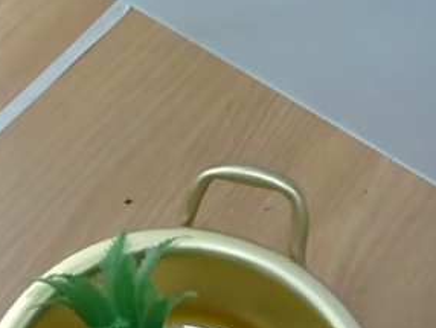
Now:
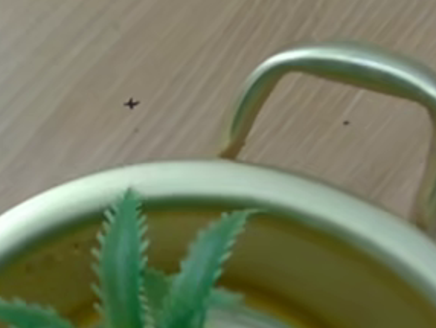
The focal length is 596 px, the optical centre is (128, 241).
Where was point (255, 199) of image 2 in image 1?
[199, 247]
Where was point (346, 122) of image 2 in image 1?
[267, 208]
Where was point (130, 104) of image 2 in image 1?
[127, 202]
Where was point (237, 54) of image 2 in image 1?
[196, 167]
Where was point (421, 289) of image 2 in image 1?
[292, 290]
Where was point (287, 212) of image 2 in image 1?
[219, 253]
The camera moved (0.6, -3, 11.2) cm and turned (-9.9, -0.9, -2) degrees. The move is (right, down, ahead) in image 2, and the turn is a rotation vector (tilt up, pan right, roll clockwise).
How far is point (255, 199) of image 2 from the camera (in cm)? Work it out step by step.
Same point in image 1: (199, 247)
Lens distortion: small
With the camera's turn undone = (199, 247) rotated by (9.9, 0.9, 2) degrees = (211, 146)
Disparity in y = 146 - 199 = -53 px
Pixels from centre = 146 - 241 = -95 px
Depth = (focal length * move down - pixels from centre * move ahead) / disparity = (596 * (-3) - (-95) * 11.2) / (-53) = (-1788 - (-1064)) / (-53) = -724 / (-53) = 13.7 cm
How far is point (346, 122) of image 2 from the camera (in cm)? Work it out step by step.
Same point in image 1: (267, 208)
Lens distortion: small
With the camera's turn undone = (267, 208) rotated by (9.9, 0.9, 2) degrees = (283, 108)
Disparity in x = 283 - 346 = -63 px
Pixels from centre = 283 - 128 = 155 px
Depth = (focal length * move right - pixels from centre * move ahead) / disparity = (596 * 0.6 - 155 * 11.2) / (-63) = (357.6 - 1736) / (-63) = -1378.4 / (-63) = 21.9 cm
